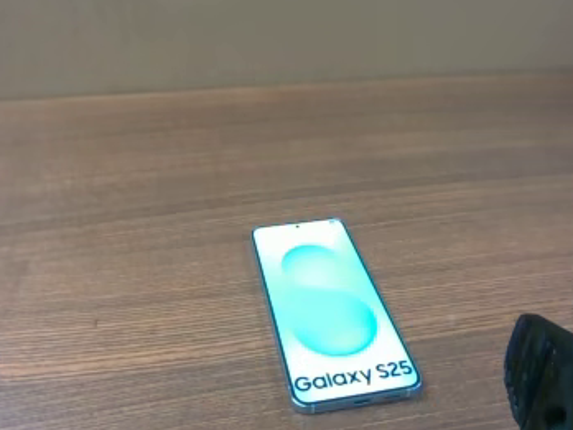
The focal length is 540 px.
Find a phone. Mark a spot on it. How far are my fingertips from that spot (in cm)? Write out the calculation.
Where the fingertips would meet: at (251, 340), depth ≈ 9.5 cm
Phone: at (348, 363), depth ≈ 29.0 cm
Forward = object depth - fingertip depth = 29.0 - 9.5 = 19.5 cm
Right of the fingertips ≈ 5.1 cm
Down from the fingertips ≈ 8.2 cm
Distance = sqrt(forward^2 + right^2 + down^2) = sqrt(19.5^2 + 5.1^2 + 8.2^2) = 21.8 cm
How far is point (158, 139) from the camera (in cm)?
52.7
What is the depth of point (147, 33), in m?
0.594
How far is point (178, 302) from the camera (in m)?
0.338
